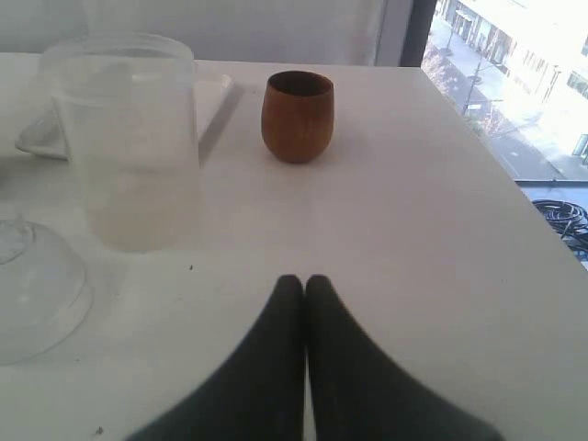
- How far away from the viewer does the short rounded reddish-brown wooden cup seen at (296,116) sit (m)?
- about 0.421 m
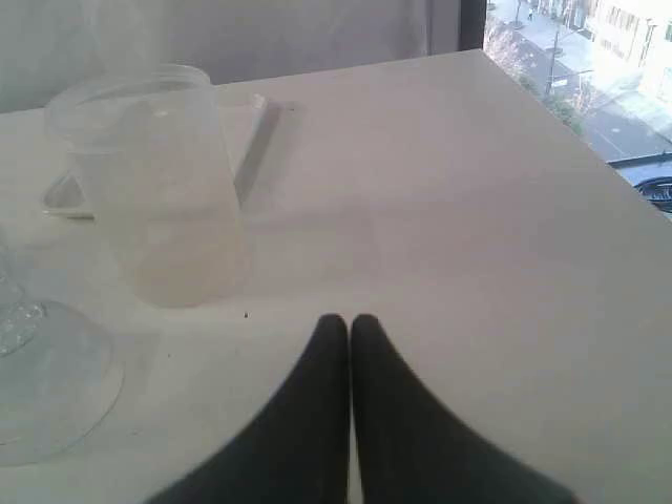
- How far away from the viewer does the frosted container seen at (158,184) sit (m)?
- about 0.291 m
